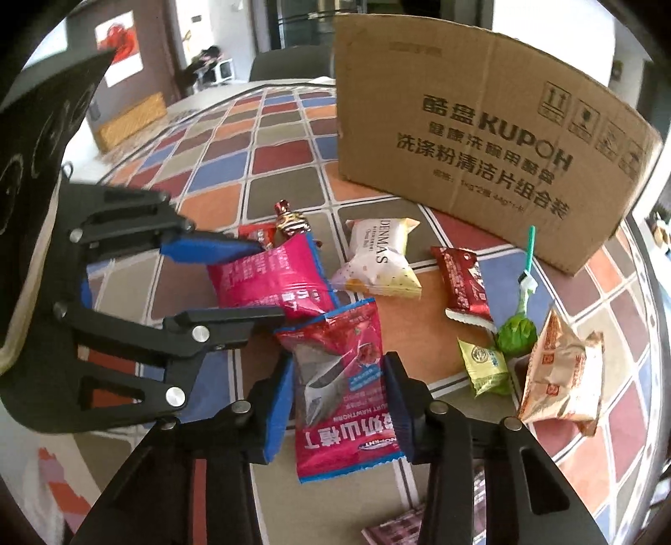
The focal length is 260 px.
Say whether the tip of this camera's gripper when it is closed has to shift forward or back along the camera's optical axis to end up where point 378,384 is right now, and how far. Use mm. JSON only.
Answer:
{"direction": "back", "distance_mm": 23}

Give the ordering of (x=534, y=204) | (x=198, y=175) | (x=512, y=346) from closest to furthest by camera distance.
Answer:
(x=512, y=346), (x=534, y=204), (x=198, y=175)

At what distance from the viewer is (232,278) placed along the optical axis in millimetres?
128

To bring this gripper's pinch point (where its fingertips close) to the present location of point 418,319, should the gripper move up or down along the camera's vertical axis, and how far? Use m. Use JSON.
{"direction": "up", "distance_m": 0.019}

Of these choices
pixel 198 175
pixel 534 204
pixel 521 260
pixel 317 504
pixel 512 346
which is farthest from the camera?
pixel 198 175

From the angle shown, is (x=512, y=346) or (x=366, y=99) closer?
(x=512, y=346)

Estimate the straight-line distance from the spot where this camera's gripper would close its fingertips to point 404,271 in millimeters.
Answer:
56

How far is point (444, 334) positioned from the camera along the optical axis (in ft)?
0.45

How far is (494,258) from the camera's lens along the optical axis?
16.7cm

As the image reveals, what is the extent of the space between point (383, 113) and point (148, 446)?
212 mm

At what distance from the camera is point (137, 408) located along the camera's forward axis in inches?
2.22

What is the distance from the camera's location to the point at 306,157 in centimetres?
25.2

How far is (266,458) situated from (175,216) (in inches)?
4.66

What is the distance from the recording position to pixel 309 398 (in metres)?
0.11

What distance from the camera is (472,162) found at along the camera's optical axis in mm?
141

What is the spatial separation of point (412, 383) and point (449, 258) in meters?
0.09

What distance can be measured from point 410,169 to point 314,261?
106 mm

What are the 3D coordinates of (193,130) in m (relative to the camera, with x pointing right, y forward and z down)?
(-0.284, 0.372, -0.306)

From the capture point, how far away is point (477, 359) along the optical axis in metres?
0.11

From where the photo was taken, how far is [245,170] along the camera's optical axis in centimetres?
24.5

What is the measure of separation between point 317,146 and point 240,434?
0.29m

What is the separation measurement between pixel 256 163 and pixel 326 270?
0.575 ft

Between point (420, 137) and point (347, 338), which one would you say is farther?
point (420, 137)

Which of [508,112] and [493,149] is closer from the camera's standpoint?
[508,112]

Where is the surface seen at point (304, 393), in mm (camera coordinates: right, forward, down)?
(-15, 107, 46)

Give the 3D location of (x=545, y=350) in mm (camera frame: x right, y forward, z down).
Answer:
(103, 96, 31)

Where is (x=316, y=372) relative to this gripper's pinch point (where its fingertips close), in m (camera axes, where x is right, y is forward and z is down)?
(-0.012, -0.017, 0.001)
